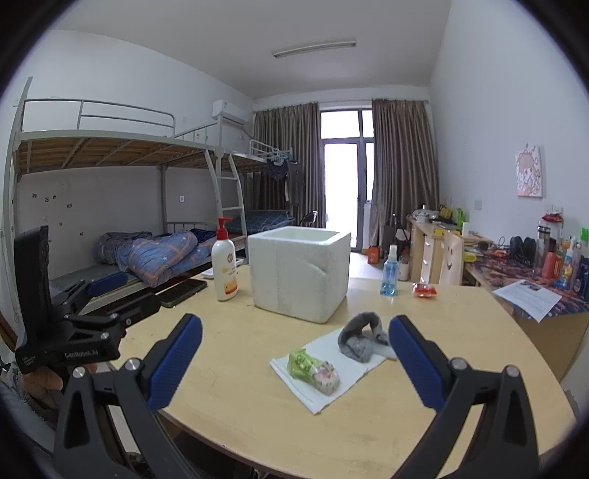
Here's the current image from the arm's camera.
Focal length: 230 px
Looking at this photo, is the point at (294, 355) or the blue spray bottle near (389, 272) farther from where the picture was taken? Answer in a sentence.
When the point at (294, 355) and the blue spray bottle near (389, 272) are compared by camera distance, the farther is the blue spray bottle near (389, 272).
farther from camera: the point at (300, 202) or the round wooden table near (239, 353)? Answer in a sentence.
Between the point at (300, 202) and the round wooden table near (239, 353), the one lying at greater depth is the point at (300, 202).
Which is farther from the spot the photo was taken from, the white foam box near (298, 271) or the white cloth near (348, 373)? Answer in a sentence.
Of the two, the white foam box near (298, 271) and the white cloth near (348, 373), the farther is the white foam box.
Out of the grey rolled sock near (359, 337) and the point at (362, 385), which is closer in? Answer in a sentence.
Of the point at (362, 385) and the grey rolled sock near (359, 337), the one nearer the lens is the point at (362, 385).
